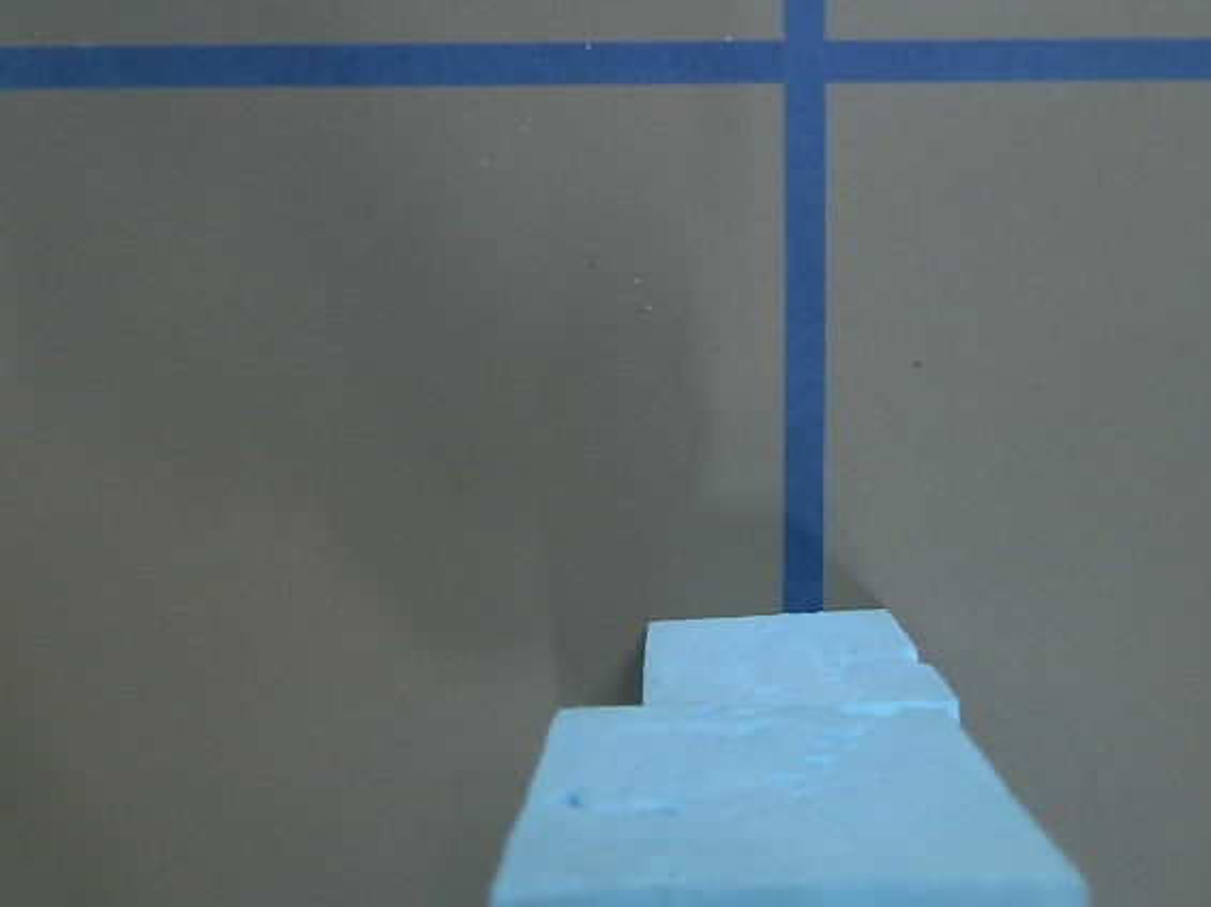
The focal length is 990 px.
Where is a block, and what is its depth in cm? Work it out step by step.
Location: (841, 659)
Opposite edges: (645, 653), (925, 665)
Span in pixels = √((925 - 645)² + (665 - 653)²) = 280 px
Physical span ≈ 6.1 cm
Distance = focal length × physical span / span in pixels = 990 × 6.1 / 280 = 21.6 cm
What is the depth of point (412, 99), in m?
0.237
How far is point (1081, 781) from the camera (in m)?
0.249
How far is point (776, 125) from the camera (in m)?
0.238
